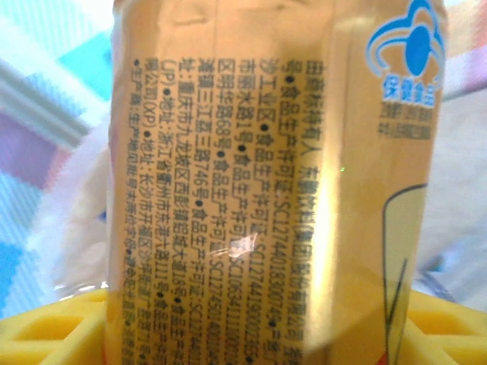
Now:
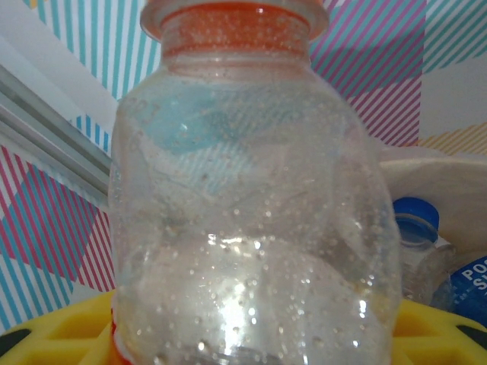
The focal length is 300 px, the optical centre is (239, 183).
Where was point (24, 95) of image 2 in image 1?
out of view
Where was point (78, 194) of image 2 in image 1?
[39, 134]
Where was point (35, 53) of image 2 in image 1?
out of view
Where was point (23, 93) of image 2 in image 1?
out of view
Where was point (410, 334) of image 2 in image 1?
on the gripper
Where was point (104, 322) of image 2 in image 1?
on the gripper
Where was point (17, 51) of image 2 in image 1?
out of view
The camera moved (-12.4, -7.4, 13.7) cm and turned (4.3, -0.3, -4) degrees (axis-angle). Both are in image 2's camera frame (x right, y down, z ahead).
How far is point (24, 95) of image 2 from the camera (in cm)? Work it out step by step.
In image 1: out of view, so can't triangulate
Depth by eye ≈ 26.0 cm
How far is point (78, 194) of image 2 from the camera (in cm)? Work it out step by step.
In image 1: (39, 134)
Lens distortion: small
Corrected for the turn = (39, 134) rotated by (-4.3, 0.3, 4) degrees = (47, 143)
Parallax in y = 143 - 194 = -51 px
Pixels from centre = 143 - 183 = -40 px
Depth = (focal length · move down - pixels from centre · move ahead) / parallax = (300 · (-7.4) - (-40) · 13.7) / (-51) = (-2220 - (-548)) / (-51) = -1672 / (-51) = 32.8 cm
